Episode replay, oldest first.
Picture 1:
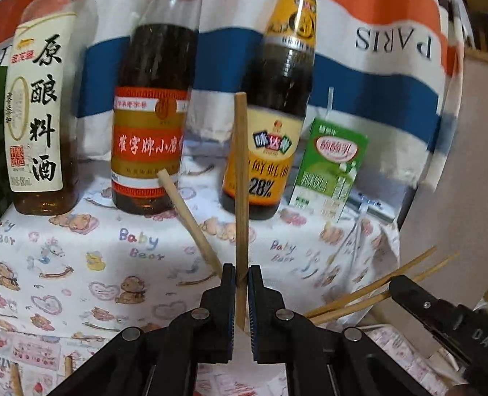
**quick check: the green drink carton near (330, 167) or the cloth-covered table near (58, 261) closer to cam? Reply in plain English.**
The closer one is the cloth-covered table.

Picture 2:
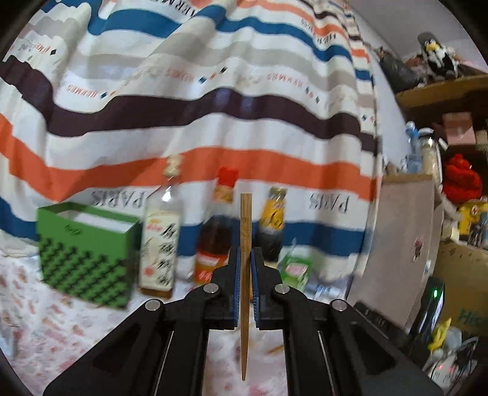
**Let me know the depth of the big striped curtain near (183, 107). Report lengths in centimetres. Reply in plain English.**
34.4 cm from the camera.

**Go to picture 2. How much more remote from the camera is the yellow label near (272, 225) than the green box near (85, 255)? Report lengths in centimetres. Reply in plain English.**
That's about 16.0 cm.

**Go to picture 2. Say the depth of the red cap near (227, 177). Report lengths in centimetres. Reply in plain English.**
Roughly 33.3 cm.

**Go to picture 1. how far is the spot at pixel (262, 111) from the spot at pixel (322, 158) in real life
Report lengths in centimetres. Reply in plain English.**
Looks like 9.9 cm.

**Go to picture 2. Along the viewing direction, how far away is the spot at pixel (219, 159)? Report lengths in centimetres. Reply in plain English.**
35.2 cm, roughly.

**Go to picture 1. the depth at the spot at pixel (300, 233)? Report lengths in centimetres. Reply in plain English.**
Around 21.7 cm.

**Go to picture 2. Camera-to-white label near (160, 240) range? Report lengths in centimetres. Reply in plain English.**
The camera is 28.1 cm from the white label near (160, 240).

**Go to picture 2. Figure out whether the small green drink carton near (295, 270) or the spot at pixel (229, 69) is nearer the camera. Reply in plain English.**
The spot at pixel (229, 69) is closer to the camera.

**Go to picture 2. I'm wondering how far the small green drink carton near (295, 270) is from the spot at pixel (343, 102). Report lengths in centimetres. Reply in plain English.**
Approximately 41.9 cm.

